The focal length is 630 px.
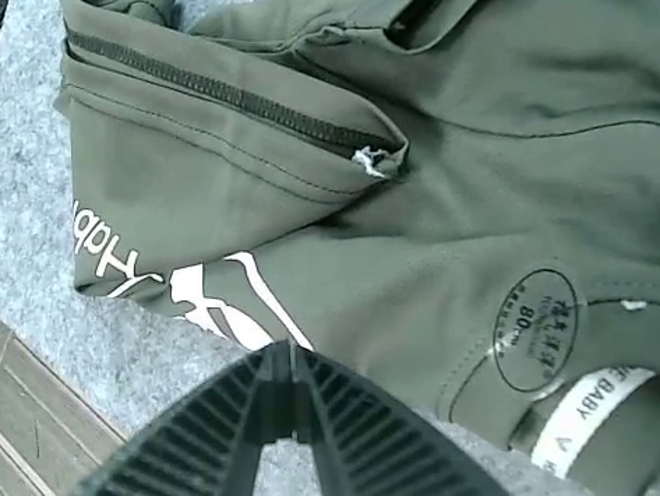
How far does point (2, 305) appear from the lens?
33.0 cm

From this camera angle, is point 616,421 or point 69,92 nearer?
point 616,421

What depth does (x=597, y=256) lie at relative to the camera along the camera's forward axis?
0.538 ft

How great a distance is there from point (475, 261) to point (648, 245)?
1.72 inches

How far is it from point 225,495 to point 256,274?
13.2 centimetres

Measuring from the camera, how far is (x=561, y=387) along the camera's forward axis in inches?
6.28

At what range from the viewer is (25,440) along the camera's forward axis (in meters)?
1.326

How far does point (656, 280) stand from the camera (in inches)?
5.98

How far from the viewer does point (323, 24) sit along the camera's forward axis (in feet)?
0.718

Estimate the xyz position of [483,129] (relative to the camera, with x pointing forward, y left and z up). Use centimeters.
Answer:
(20.0, -4.9, 3.8)

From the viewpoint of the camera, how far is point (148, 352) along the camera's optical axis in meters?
0.277

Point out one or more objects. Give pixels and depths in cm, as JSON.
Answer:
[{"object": "olive shirt", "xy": [483, 125], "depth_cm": 20.0}]

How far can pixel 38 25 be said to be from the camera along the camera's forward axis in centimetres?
32.7

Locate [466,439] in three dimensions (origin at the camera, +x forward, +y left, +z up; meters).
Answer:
(0.208, -0.045, -0.063)

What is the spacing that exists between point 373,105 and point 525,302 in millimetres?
77

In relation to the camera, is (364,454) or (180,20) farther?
(180,20)

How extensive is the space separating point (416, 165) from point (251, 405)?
0.119m

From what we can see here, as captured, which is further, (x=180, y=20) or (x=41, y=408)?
(x=41, y=408)
